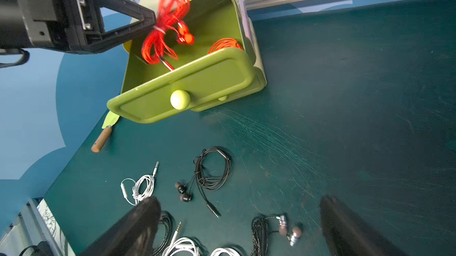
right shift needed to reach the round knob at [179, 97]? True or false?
false
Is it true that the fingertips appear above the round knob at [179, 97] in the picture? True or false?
false
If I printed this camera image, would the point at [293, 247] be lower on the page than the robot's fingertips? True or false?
true
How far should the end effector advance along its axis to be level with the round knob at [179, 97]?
13.6 centimeters
